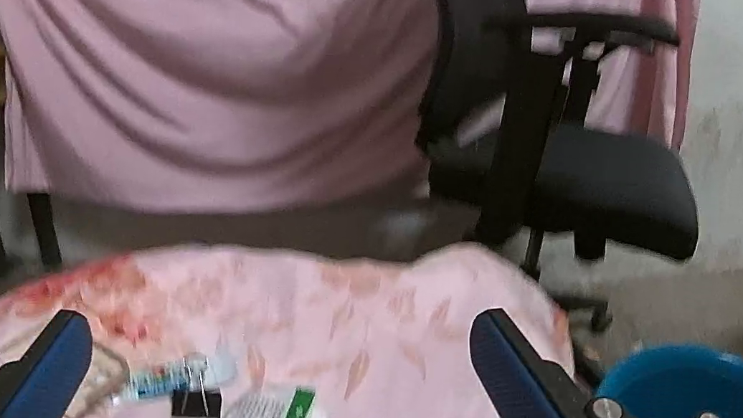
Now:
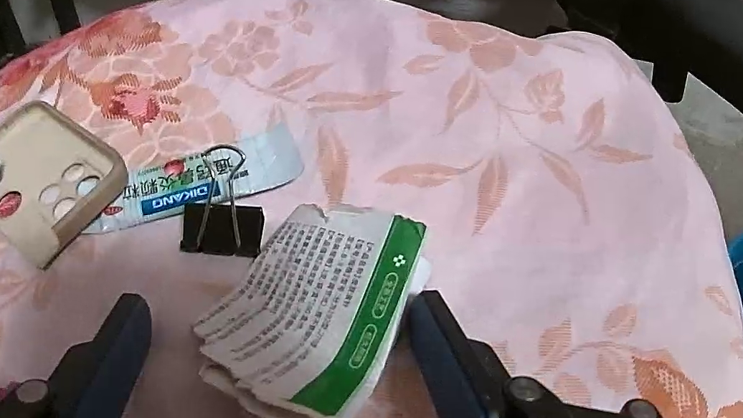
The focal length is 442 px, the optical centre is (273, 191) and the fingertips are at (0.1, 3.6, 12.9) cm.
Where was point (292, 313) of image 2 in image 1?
out of view
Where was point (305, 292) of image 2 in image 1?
out of view
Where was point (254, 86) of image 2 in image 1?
[208, 320]
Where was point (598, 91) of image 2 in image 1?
[445, 294]
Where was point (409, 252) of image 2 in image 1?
[306, 406]
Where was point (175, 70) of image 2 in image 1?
[156, 307]
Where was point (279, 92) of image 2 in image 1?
[223, 324]
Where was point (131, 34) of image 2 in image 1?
[126, 280]
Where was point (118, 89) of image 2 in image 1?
[118, 317]
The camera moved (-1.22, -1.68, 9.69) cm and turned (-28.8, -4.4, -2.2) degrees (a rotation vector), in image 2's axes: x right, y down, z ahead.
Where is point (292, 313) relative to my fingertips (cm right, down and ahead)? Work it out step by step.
Match in image 1: out of view, so can't triangulate
Depth by eye ≈ 11.7 cm
Right of the camera = (x - centre x) × depth / focal length = (292 - 273) × 11.7 / 442 = 0.5 cm
Down from the camera = (y - centre y) × depth / focal length = (313 - 191) × 11.7 / 442 = 3.2 cm
From the fingertips = (right, down, depth) - fingertips = (0.5, 3.2, 11.7) - (0.1, 3.6, 12.9) = (0.4, -0.4, -1.2) cm
If I closed now, would that point be between the fingertips? yes
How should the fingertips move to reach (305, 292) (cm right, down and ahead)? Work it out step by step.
Match in image 1: out of view, so can't triangulate
Depth by eye ≈ 12.0 cm
Right of the camera = (x - centre x) × depth / focal length = (305 - 273) × 12.0 / 442 = 0.9 cm
Down from the camera = (y - centre y) × depth / focal length = (292 - 191) × 12.0 / 442 = 2.7 cm
From the fingertips = (right, down, depth) - fingertips = (0.9, 2.7, 12.0) - (0.1, 3.6, 12.9) = (0.8, -0.9, -0.9) cm
If I closed now, would that point be between the fingertips? maybe
